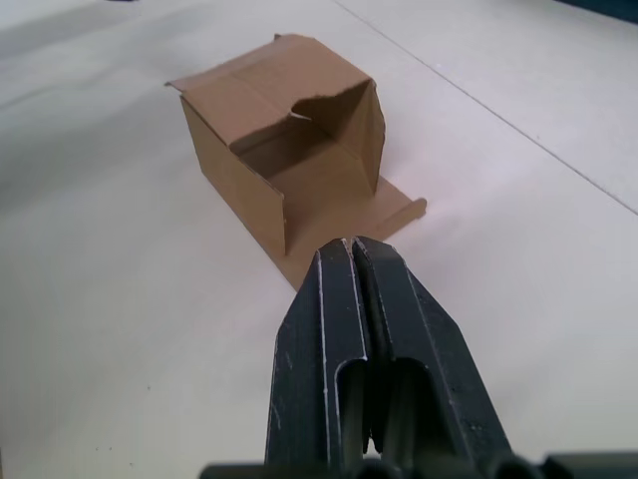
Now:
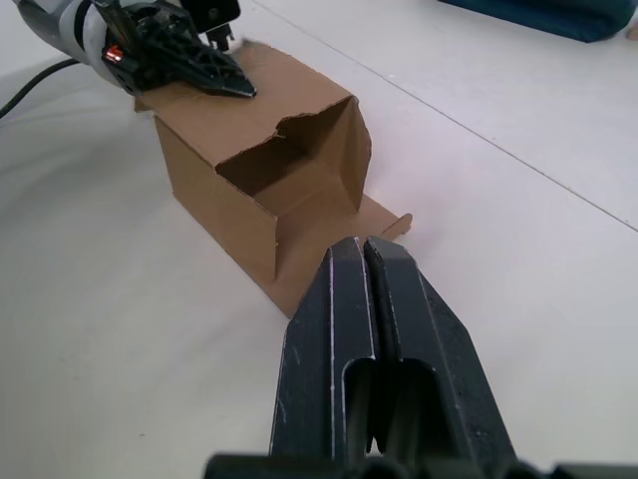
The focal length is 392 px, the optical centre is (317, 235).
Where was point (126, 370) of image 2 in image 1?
[136, 312]
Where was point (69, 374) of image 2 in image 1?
[91, 307]
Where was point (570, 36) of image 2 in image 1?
out of view
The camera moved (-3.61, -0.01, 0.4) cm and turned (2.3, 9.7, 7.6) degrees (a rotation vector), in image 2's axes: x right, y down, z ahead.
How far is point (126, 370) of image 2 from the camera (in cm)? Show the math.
In image 1: (136, 312)
Lens distortion: small
With the camera's turn undone = (136, 312) rotated by (-2.3, -9.7, -7.6) degrees = (60, 368)
Parallax in x = 60 - 126 = -66 px
Pixels from centre = 60 - 317 = -257 px
Depth = (focal length * move right - pixels from centre * move ahead) / parallax = (392 * (-3.61) - (-257) * 0.4) / (-66) = (-1415.12 - (-102.8)) / (-66) = -1312.32 / (-66) = 19.9 cm
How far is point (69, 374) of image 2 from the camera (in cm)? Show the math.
In image 1: (91, 307)
Lens distortion: small
With the camera's turn undone = (91, 307) rotated by (-2.3, -9.7, -7.6) degrees = (4, 371)
Parallax in x = 4 - 69 = -65 px
Pixels from centre = 4 - 317 = -313 px
Depth = (focal length * move right - pixels from centre * move ahead) / parallax = (392 * (-3.61) - (-313) * 0.4) / (-65) = (-1415.12 - (-125.2)) / (-65) = -1289.92 / (-65) = 19.8 cm
